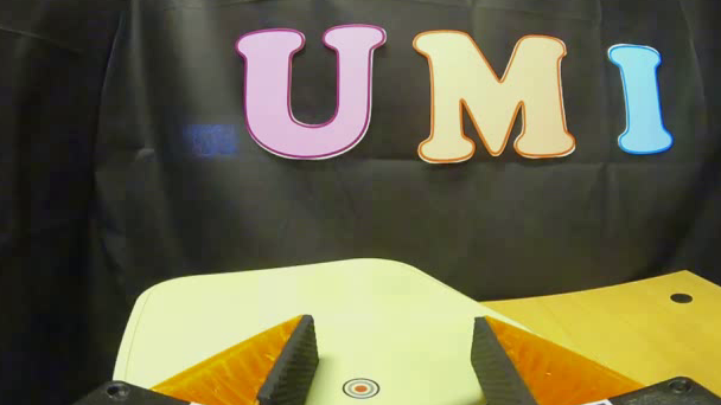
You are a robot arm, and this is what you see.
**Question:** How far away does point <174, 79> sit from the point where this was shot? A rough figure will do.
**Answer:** I'd estimate 71 cm.

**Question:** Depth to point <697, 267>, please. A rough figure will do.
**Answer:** Maybe 65 cm.

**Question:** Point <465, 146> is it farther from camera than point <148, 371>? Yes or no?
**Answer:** yes

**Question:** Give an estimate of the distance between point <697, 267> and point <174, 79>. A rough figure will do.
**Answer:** 136 cm or so.

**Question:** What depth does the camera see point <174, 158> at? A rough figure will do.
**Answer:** About 75 cm.

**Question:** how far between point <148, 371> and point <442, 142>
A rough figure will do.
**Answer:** Around 66 cm, point to point.

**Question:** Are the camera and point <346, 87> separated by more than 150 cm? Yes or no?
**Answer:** no

